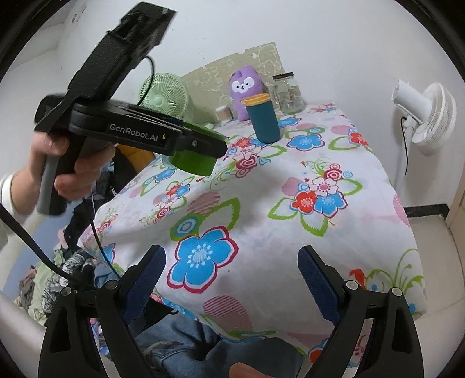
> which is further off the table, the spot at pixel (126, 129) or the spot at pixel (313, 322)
the spot at pixel (126, 129)
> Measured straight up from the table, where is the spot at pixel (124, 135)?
approximately 5.9 inches
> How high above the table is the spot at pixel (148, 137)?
approximately 5.5 inches
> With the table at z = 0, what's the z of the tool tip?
approximately 1.9 inches
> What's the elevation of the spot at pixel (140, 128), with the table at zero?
approximately 5.8 inches
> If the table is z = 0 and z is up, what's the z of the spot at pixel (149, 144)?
approximately 5.3 inches
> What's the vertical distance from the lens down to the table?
approximately 5.8 inches
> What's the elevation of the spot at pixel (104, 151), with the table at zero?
approximately 5.9 inches
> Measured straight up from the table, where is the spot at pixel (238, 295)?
approximately 0.0 inches
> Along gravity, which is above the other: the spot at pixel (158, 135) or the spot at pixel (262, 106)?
the spot at pixel (158, 135)
